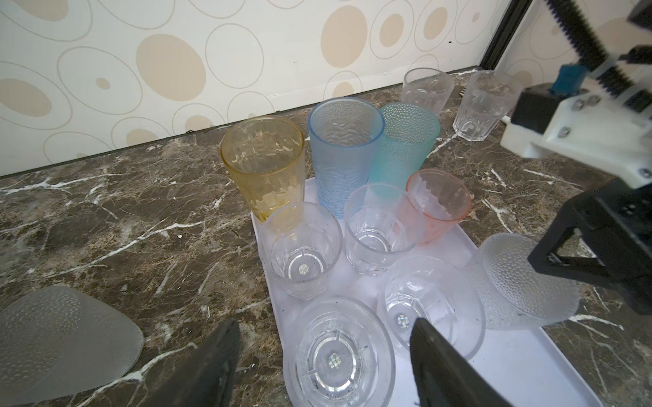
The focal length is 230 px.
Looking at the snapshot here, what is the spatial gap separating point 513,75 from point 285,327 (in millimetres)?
781

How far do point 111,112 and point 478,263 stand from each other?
61.2 centimetres

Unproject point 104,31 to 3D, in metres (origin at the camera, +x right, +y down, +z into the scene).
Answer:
(-0.332, -0.244, 0.345)

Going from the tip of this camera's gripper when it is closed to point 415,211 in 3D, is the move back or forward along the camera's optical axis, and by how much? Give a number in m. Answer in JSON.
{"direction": "forward", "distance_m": 0.157}

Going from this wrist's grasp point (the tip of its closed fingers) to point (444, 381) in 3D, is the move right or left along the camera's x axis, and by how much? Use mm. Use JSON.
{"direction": "right", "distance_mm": 38}

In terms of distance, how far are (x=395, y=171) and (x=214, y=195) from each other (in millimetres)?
284

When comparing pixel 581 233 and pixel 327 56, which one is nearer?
pixel 581 233

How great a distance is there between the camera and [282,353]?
251 mm

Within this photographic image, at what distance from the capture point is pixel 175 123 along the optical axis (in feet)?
1.551

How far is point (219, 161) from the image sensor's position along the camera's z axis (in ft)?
1.358

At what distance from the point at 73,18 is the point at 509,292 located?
62.0 cm

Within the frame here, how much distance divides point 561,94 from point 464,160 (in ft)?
0.881

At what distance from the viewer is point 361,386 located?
0.233m

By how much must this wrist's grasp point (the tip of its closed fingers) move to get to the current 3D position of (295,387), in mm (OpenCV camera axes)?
(-27, 119, 131)

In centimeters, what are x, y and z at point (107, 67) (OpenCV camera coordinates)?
(-35.6, -21.0, 37.5)

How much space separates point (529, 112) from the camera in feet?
0.558

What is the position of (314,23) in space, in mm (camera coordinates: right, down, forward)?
(-17, -323, 437)

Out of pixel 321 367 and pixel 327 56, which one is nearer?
pixel 321 367

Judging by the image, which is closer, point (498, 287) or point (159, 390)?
point (159, 390)

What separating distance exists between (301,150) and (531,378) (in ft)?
1.051

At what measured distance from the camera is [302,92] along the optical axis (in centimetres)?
52.3

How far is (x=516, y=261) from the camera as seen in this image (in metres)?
0.210

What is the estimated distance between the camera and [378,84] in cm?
58.0

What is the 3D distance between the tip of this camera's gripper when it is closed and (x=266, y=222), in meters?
0.157

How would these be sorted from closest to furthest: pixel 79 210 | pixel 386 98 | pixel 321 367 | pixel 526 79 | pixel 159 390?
pixel 159 390 < pixel 321 367 < pixel 79 210 < pixel 386 98 < pixel 526 79

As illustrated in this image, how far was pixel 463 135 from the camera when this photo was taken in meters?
0.444

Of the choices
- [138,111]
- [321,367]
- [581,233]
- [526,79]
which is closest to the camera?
[581,233]
